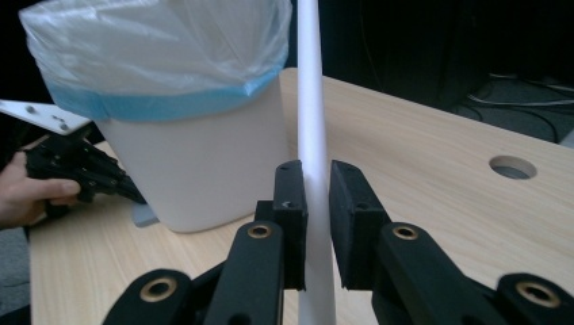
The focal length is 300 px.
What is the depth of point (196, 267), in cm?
30.8
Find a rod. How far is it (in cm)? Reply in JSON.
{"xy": [312, 136], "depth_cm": 11.4}
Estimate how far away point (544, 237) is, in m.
0.28
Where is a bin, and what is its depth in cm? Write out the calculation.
Pixel: (195, 168)
Edges: (133, 179), (286, 144)
Size in the image = sqrt((286 - 133)^2 + (179 - 144)^2) = 157 px
Real size: about 16.6 cm
Depth = focal length * real size / size in the image = 300 * 16.6 / 157 = 31.7 cm
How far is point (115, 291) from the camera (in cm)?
29.8
